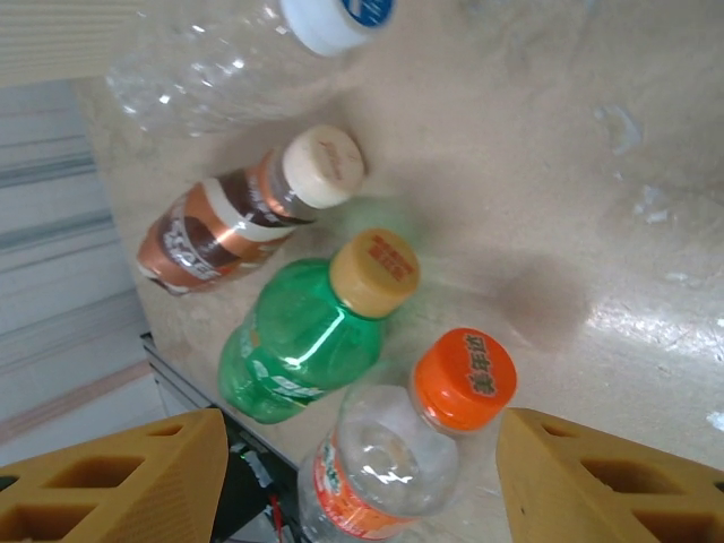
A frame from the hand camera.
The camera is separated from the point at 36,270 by 54.9 centimeters.
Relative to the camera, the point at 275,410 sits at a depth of 22.8 centimeters.
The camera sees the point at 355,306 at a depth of 16.2 centimeters.
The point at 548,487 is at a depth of 7.1 centimeters.
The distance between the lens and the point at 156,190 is 39.6 centimeters.
